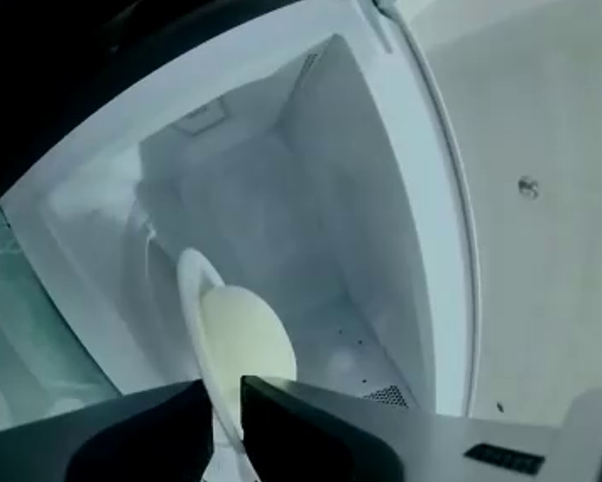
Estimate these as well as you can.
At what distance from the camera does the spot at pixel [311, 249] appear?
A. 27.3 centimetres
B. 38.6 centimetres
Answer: B.
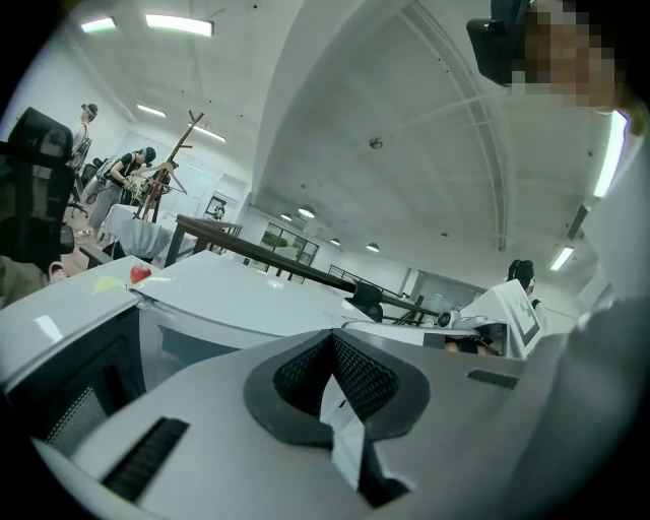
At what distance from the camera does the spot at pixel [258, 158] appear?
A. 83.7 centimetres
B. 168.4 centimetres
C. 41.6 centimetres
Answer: B.
